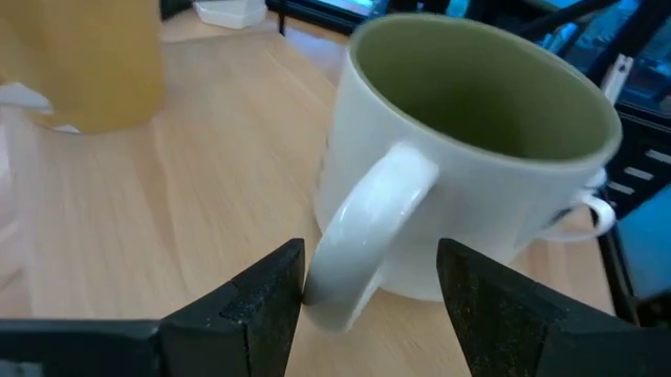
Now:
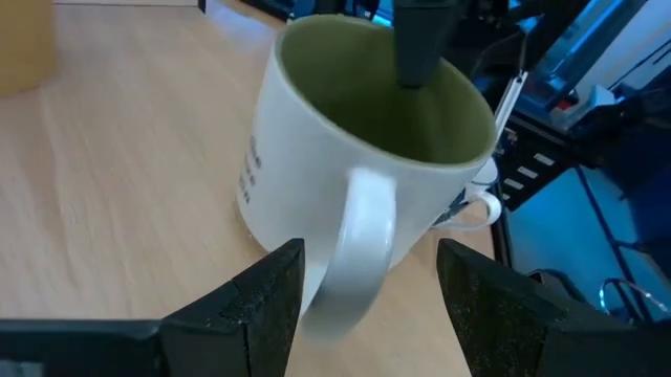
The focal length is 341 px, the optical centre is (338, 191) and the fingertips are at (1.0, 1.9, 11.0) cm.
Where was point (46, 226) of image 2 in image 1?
[162, 240]
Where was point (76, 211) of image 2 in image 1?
[184, 225]
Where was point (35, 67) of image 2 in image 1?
[148, 102]
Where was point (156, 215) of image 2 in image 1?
[250, 227]
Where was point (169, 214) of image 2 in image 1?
[261, 225]
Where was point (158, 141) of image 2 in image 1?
[249, 158]
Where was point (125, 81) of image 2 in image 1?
[219, 106]
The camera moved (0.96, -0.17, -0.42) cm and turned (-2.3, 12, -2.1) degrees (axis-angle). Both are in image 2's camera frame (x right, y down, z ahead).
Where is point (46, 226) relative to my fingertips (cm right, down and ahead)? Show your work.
Match in image 1: (162, 240)
Lens distortion: small, but the point shifts too little to triangulate reliably
Depth by eye ≈ 15.2 cm
Right of the camera ≈ -13.2 cm
Down from the camera ≈ 1.6 cm
Offset = (right, down, depth) − fingertips = (-13.2, 1.6, 15.2) − (1.0, 1.9, 11.0) = (-14.2, -0.3, 4.2) cm
Between the fingers? no
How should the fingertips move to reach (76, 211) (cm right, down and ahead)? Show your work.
Match in image 1: (184, 225)
Lens distortion: small, but the point shifts too little to triangulate reliably
Depth by eye ≈ 16.2 cm
Right of the camera ≈ -12.7 cm
Down from the camera ≈ 0.9 cm
Offset = (right, down, depth) − fingertips = (-12.7, 0.9, 16.2) − (1.0, 1.9, 11.0) = (-13.7, -1.0, 5.2) cm
Between the fingers? no
